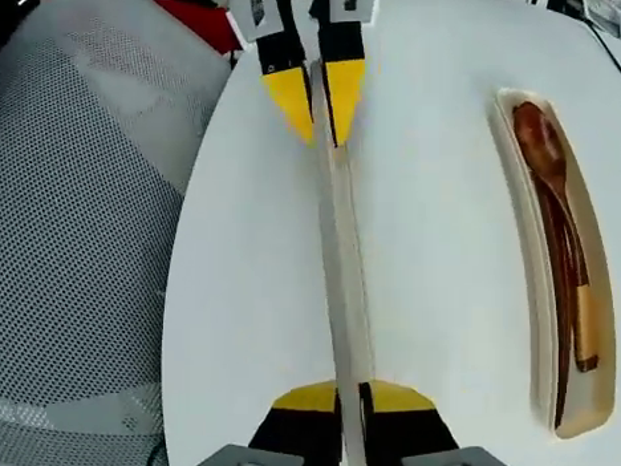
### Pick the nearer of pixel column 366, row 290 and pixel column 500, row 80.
Pixel column 366, row 290

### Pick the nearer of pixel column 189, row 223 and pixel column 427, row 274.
Pixel column 427, row 274

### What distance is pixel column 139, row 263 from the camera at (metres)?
Around 0.196m

